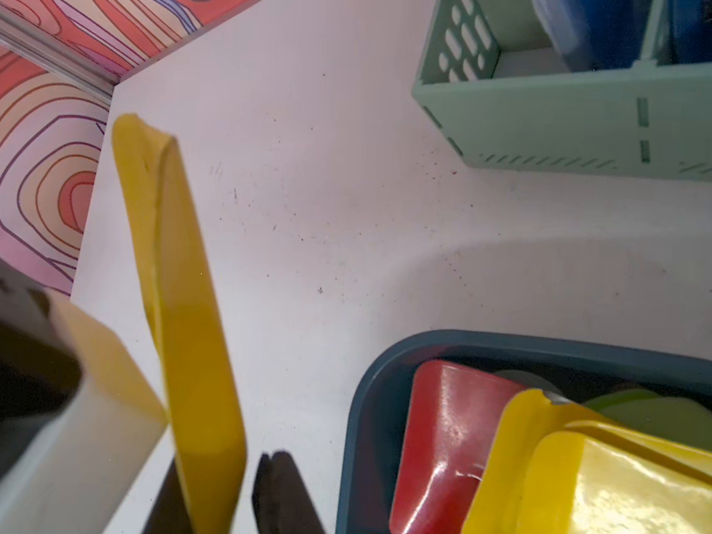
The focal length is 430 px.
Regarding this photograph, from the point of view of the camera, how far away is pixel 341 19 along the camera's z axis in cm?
37.5

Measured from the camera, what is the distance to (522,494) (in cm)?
19.4

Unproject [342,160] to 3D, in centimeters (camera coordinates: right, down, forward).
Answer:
(-1.3, -8.0, 34.4)

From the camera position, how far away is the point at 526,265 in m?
0.269

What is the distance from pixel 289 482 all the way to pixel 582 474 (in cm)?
14.2

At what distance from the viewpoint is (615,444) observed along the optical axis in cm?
18.8

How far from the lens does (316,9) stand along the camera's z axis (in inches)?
15.53

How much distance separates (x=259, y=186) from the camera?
38.3cm

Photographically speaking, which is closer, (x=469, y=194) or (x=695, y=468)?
(x=695, y=468)

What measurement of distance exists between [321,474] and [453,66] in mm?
248

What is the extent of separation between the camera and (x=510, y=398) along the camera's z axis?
8.64 inches

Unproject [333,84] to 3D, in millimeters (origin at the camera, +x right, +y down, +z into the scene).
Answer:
(-21, -147, 365)

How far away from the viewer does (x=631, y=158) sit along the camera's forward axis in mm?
234

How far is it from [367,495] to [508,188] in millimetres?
179

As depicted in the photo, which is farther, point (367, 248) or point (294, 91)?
point (294, 91)

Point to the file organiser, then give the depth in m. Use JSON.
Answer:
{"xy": [704, 119], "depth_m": 0.192}

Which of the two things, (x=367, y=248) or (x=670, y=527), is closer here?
(x=670, y=527)

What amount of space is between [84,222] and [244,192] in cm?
38.7
